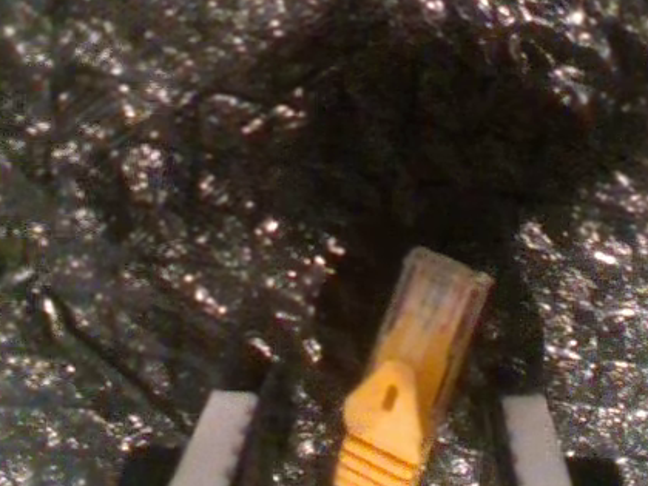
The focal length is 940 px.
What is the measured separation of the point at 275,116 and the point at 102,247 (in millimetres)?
30

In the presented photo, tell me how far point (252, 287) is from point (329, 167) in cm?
2.1

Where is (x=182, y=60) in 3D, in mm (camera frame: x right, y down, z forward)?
(-18, -23, 120)

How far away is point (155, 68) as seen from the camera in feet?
0.394

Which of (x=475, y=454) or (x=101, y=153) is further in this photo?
(x=475, y=454)

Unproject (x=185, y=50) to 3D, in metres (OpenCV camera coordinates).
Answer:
(-0.017, -0.024, 0.119)

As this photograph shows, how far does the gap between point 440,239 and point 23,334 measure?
6.0 centimetres

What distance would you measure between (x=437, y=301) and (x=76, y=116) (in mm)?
53

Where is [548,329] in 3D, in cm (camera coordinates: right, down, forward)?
(3.3, 1.3, 13.9)

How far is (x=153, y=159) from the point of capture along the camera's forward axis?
0.126 m

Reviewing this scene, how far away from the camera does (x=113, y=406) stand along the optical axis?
5.59 inches

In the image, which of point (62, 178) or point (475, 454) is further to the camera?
point (475, 454)

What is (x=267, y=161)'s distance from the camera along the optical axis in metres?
0.127

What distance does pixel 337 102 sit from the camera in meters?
0.124

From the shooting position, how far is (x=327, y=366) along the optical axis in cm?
14.1

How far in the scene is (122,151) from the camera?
124 mm

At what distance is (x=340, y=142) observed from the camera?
0.414 feet

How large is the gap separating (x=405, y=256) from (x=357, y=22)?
1.34 inches

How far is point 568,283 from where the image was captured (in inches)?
5.35

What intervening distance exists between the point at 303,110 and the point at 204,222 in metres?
0.021
